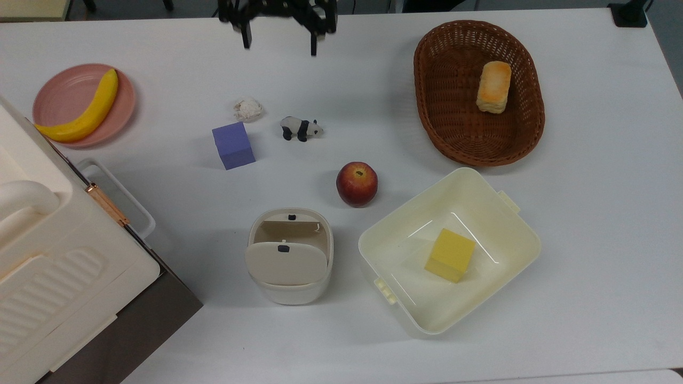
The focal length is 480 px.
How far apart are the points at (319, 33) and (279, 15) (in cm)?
5.5
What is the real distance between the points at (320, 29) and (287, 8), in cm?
5.5
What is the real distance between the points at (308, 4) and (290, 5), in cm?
4.2
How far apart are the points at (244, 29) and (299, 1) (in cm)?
9.2
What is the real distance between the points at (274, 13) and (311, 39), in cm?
6.0
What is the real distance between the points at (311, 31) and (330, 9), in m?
0.044
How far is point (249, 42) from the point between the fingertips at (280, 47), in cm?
4.3
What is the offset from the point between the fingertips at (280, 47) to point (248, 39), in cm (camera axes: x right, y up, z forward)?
-4.2, 0.7, -1.5
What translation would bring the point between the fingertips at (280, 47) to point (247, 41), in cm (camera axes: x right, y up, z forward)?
-4.4, 0.3, -1.5
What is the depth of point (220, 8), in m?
0.595
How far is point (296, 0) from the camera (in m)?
0.574
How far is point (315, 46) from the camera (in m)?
0.638
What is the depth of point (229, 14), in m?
0.602
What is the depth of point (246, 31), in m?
0.630
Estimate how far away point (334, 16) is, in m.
0.613
